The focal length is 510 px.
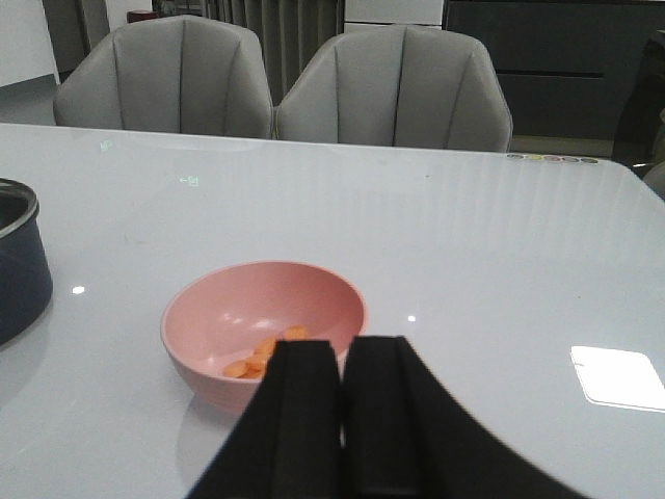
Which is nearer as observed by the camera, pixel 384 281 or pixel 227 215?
pixel 384 281

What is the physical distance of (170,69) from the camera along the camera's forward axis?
117.4cm

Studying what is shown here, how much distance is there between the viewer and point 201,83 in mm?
1159

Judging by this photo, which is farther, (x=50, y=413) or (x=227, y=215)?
(x=227, y=215)

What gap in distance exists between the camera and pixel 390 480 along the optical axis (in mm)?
78

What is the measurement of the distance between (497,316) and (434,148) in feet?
2.335

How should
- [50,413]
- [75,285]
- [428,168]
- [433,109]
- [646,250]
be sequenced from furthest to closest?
[433,109] → [428,168] → [646,250] → [75,285] → [50,413]

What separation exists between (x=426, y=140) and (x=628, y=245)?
59.6cm

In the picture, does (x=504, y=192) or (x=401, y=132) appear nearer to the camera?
(x=504, y=192)

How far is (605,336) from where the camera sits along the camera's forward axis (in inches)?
16.56

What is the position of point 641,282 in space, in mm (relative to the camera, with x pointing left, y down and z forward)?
(-300, 43, 495)

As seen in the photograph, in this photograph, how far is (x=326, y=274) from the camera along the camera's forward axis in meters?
0.393

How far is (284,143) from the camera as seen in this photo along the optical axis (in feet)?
2.854

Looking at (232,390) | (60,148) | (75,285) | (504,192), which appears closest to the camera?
(232,390)

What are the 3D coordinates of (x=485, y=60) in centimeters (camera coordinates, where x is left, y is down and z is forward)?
(-31.6, -35.7, 104.0)

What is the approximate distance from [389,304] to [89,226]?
0.358 m

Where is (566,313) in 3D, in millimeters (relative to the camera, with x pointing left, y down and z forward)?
(-206, 66, 448)

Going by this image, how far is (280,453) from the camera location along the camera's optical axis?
7.8cm

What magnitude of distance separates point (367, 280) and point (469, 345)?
0.396 feet

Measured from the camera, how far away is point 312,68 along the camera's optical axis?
3.598 ft

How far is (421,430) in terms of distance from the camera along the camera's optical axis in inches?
3.22

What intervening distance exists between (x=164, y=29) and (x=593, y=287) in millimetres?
1053

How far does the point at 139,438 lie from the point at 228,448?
0.281 meters
